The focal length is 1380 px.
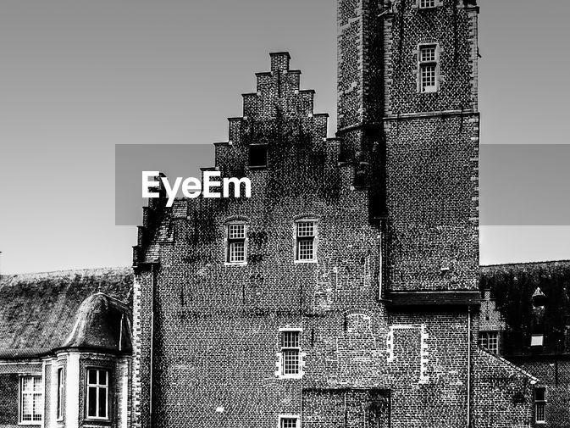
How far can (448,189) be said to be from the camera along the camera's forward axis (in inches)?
1965

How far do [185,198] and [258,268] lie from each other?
155 inches

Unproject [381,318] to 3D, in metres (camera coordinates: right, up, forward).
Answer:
(3.45, -3.72, 49.55)

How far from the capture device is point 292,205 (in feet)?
168

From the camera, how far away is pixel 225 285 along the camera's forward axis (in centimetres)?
5156

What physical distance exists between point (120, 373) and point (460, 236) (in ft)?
46.8

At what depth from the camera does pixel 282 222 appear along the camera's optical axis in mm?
51269

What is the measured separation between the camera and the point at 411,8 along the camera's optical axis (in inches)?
2016

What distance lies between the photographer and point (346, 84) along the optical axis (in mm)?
53574

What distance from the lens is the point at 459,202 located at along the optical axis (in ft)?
163

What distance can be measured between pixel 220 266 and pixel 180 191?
3287 millimetres

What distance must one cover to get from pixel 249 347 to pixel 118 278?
10402mm

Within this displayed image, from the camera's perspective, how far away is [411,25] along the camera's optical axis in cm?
5123

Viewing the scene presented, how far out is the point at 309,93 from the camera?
5136 cm

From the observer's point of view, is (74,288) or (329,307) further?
(74,288)

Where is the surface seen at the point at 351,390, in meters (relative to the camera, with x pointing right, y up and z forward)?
(2.38, -6.27, 49.41)

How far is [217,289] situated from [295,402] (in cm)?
513

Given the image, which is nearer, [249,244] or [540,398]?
[249,244]

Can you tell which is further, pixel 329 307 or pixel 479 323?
pixel 479 323

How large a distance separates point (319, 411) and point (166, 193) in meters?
10.6

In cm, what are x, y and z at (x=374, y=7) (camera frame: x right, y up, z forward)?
(346, 797, 5320)
